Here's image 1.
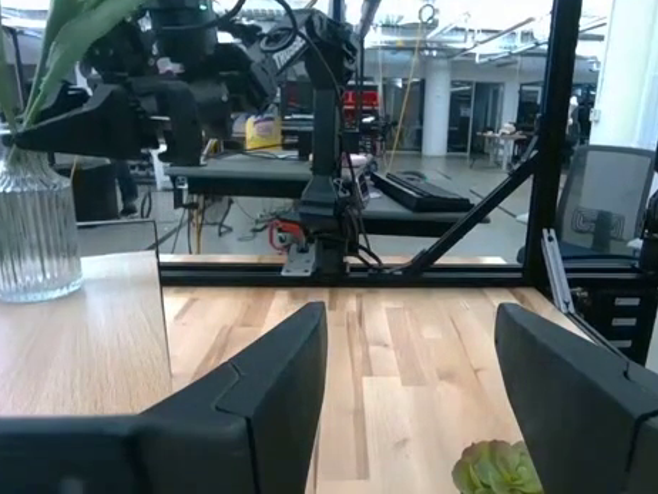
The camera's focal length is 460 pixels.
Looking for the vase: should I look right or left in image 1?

left

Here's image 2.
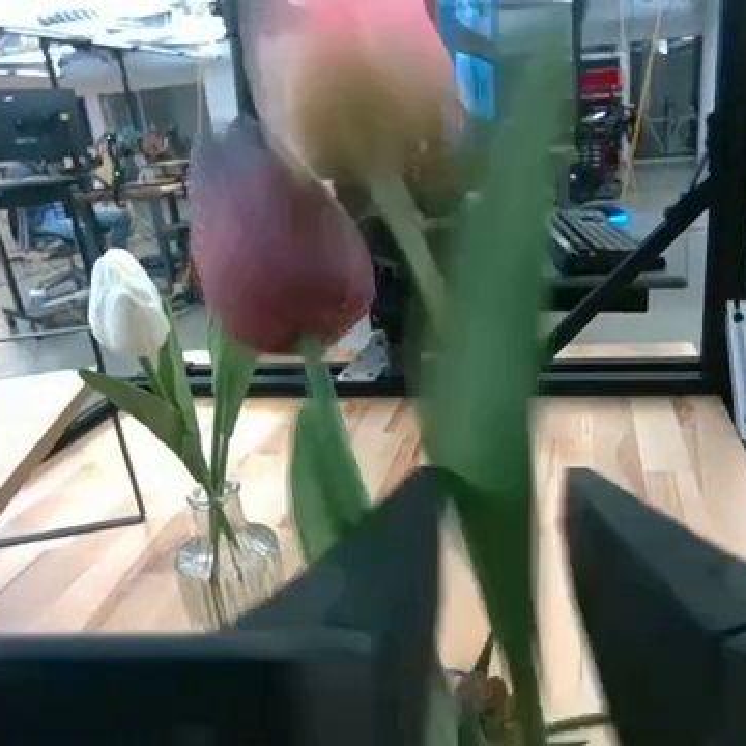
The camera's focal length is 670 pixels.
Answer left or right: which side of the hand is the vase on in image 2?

left

